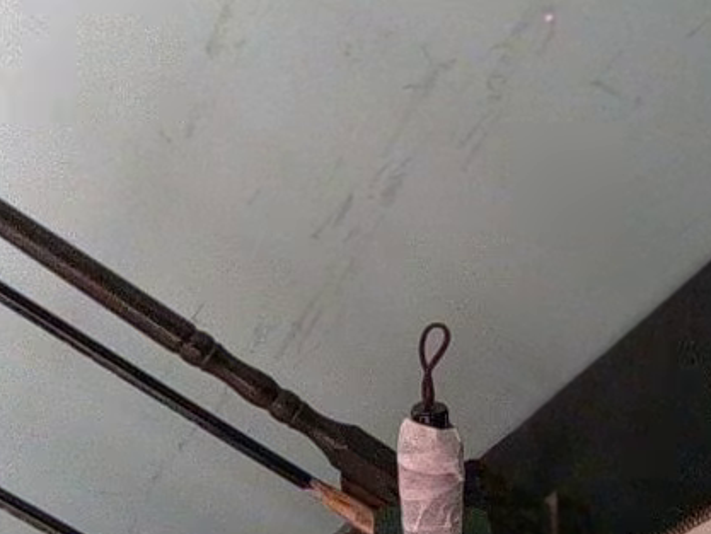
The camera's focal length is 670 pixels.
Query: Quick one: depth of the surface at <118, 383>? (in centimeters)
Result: 50.9 cm
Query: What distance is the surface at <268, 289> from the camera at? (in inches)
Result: 17.2 in
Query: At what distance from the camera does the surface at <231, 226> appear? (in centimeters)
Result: 42.0 cm
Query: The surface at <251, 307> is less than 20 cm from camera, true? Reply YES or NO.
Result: NO
